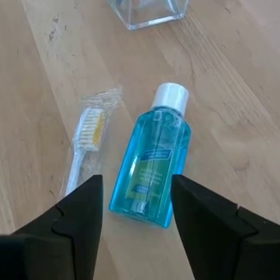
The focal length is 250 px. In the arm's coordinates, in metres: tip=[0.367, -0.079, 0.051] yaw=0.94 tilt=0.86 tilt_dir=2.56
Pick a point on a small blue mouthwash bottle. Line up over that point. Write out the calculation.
Small blue mouthwash bottle: at (148, 165)
Where the gripper would land: (134, 202)
Error right in the image ~ 0.008 m
Error up in the image ~ 0.021 m
Image right, in the arm's axes = (cos(yaw), sin(yaw)) = (cos(0.94), sin(0.94)) = (0.590, 0.808)
Image up, in the arm's axes = (-sin(yaw), cos(yaw)) = (-0.808, 0.590)
Move = error right * image right + error up * image up = 0.008 * (0.590, 0.808) + 0.021 * (-0.808, 0.590) = (-0.012, 0.019) m
Target = tip + move = (0.367, -0.079) + (-0.012, 0.019) = (0.355, -0.060) m
Distance to move = sqrt((-0.012)**2 + 0.019**2) = 0.022 m
Lined up before the move (within 0.02 m)? 0.022 >= 0.02, so no
